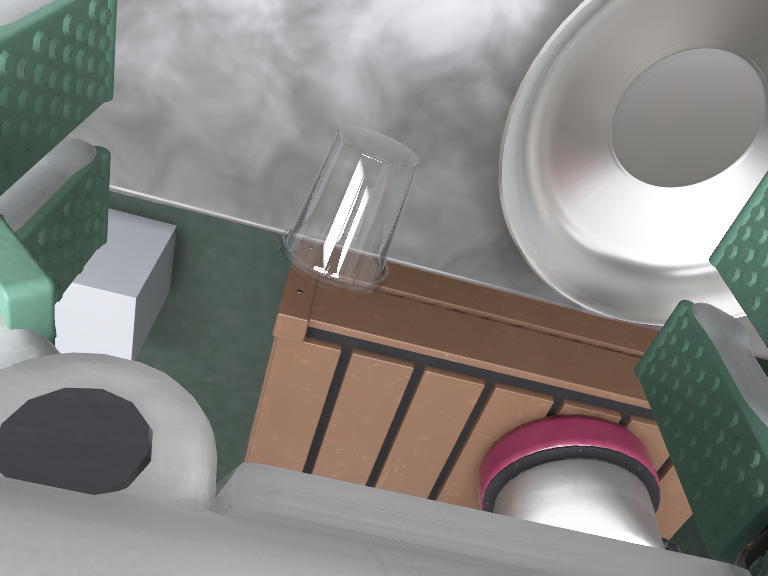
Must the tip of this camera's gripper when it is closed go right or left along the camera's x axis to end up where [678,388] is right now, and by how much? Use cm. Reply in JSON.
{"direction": "right", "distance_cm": 5.0}

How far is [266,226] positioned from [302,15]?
0.150 metres

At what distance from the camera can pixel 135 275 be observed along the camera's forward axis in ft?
4.621

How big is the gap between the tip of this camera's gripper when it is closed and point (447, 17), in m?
0.310

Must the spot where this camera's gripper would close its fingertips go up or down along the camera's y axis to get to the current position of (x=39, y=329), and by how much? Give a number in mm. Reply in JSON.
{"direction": "down", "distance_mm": 19}

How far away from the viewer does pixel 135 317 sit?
1.393 meters

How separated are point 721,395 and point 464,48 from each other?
33.5cm

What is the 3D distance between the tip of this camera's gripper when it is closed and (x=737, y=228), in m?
0.058

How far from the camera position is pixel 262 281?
166.5 centimetres

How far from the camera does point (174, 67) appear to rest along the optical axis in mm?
427

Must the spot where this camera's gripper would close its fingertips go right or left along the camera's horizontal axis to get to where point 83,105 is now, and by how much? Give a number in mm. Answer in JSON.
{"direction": "left", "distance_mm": 52}

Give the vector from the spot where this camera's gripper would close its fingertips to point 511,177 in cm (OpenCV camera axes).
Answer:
(6.9, -5.0, 27.7)

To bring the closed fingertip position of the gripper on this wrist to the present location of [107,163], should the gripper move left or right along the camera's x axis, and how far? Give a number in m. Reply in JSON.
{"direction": "left", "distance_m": 0.056}

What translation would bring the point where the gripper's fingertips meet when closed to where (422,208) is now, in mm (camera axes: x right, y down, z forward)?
(20, -40, 349)

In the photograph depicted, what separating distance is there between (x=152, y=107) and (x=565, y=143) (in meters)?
0.264

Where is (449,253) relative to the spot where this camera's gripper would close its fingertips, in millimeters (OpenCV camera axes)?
(41, -10, 370)

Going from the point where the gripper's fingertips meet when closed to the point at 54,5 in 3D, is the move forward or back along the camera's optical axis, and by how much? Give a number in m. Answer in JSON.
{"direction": "back", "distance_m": 0.037}

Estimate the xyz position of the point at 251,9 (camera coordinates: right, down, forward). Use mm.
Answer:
(-78, -164, 404)

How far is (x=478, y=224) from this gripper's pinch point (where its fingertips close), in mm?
361

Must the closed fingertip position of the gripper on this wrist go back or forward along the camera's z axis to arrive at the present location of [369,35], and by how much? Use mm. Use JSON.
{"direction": "forward", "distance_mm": 282}
